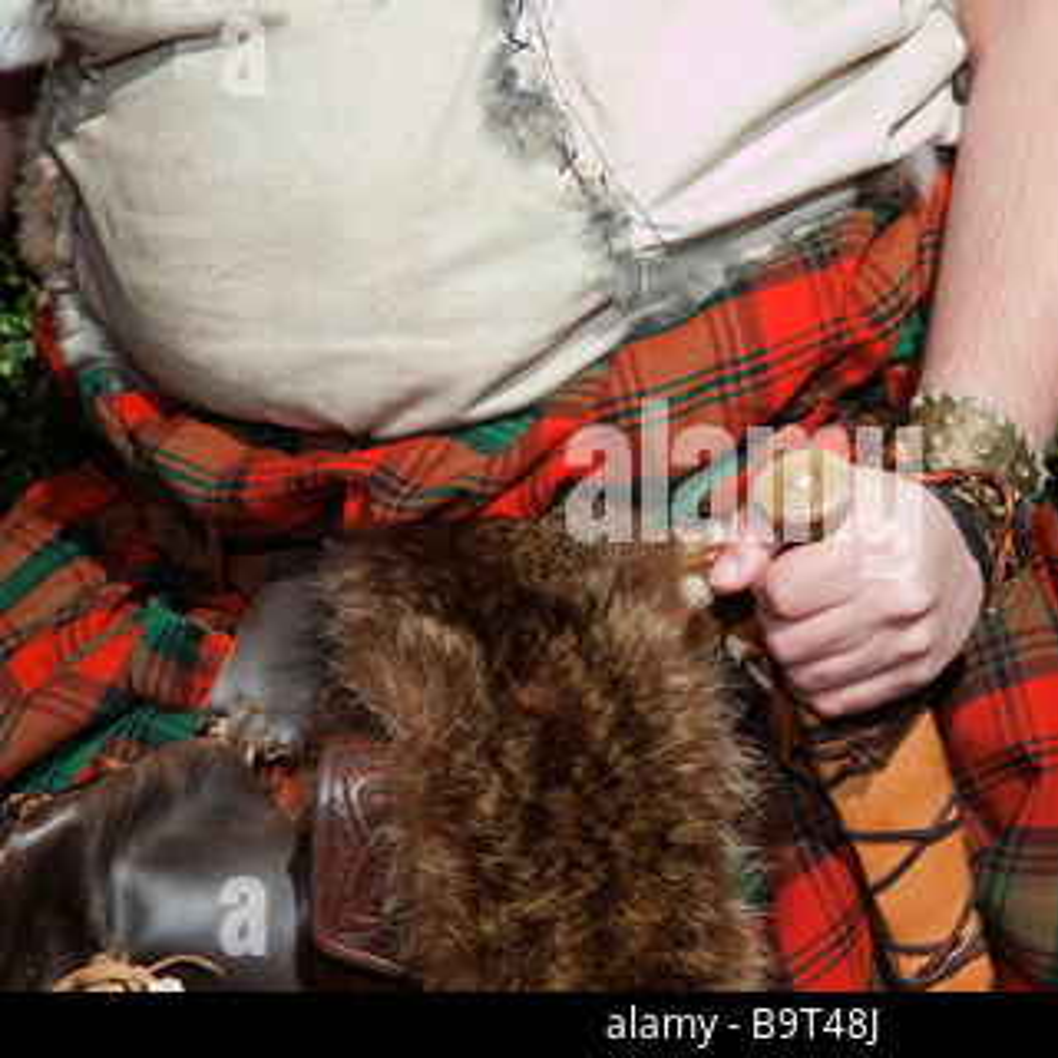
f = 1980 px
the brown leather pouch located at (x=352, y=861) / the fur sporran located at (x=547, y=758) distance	3.7 inches
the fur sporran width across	5.8 inches
